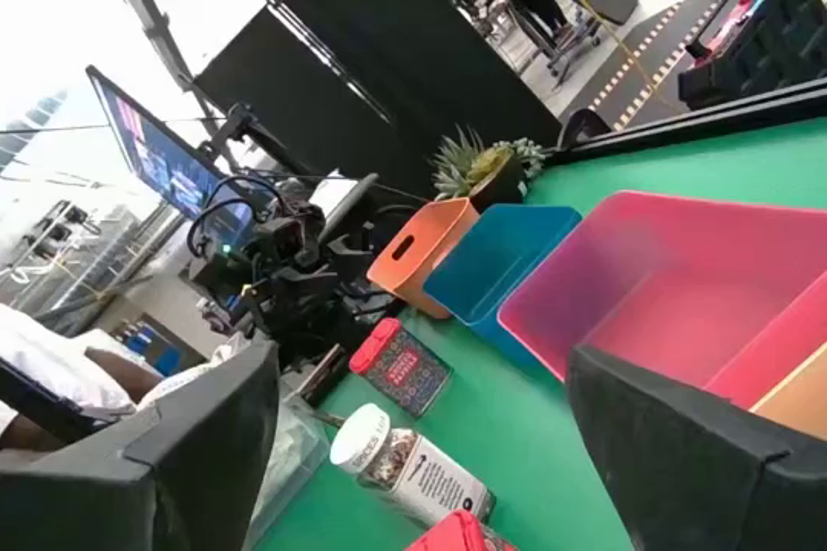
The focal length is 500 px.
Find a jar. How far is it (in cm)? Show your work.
Position in the image: (398, 466)
Opposite edges: (340, 427), (483, 520)
Size in the image = √((483 − 340)² + (520 − 427)²) = 171 px
Real size ≈ 11.3 cm
Distance = focal length × real size ÷ size in the image = 500 × 11.3 ÷ 171 = 33.0 cm
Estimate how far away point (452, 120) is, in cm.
229.0
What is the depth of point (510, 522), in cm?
32.2
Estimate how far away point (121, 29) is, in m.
3.230
